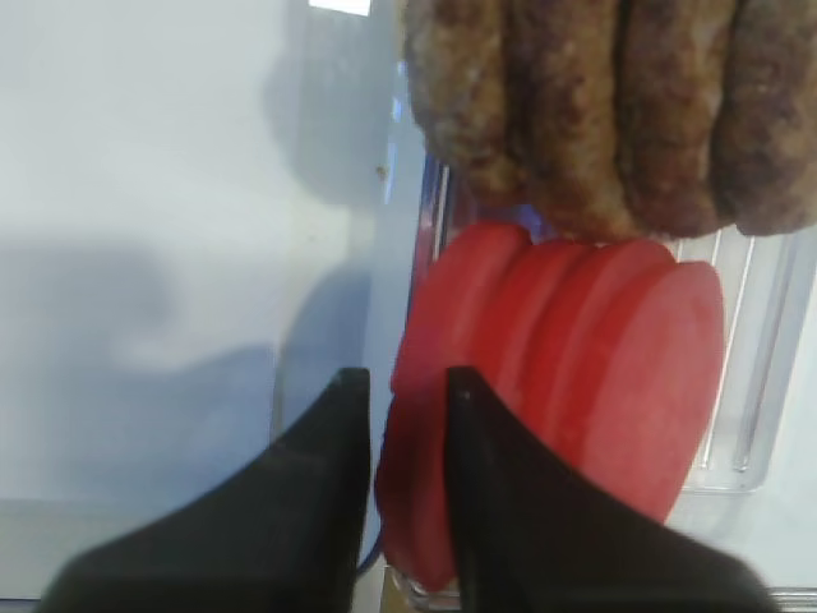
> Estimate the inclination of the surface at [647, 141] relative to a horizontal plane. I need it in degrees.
37
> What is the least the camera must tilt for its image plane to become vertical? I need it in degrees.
75
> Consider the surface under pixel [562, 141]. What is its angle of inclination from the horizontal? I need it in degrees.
30
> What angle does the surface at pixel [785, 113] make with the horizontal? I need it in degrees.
12
